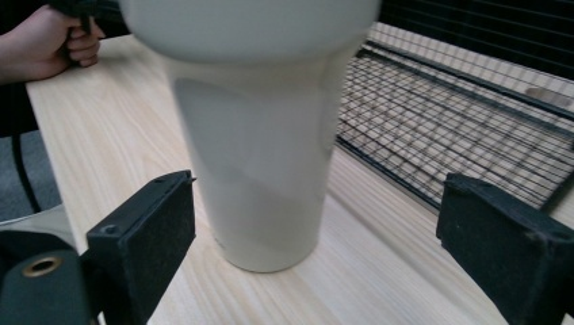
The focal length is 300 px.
1. From this vantage point, how far off is point (145, 155)? Answer in cm.
27.4 cm.
2. Report the depth value at the tumbler at (253, 136). Answer in cm.
11.6 cm.
3. How far back from the lens is point (532, 190)? Answer in cm.
24.4 cm.
4. How far is point (271, 150) from where the picture was taken? Answer in cm.
12.3 cm.
5. the depth at point (372, 299)? Answer in cm.
17.6 cm.
